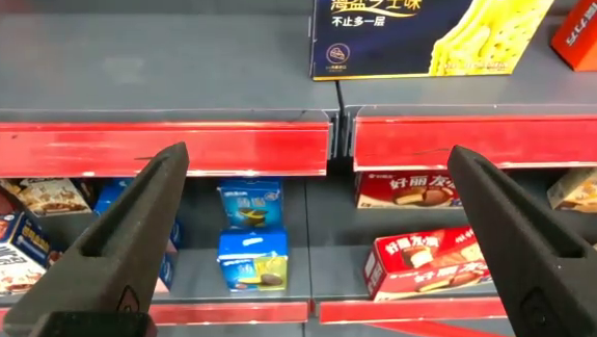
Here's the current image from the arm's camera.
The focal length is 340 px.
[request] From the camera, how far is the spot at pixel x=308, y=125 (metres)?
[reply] The camera is separated from the spot at pixel x=308, y=125 by 0.238 m.
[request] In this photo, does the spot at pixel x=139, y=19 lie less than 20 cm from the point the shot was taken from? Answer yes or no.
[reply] no
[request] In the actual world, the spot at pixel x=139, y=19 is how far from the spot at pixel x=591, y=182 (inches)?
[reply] The spot at pixel x=591, y=182 lies at a distance from the spot at pixel x=139, y=19 of about 27.2 in.
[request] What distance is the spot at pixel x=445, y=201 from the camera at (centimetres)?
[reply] From where the picture was taken, the spot at pixel x=445, y=201 is about 64.5 cm away.
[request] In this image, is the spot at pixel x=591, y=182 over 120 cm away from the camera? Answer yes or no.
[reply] no
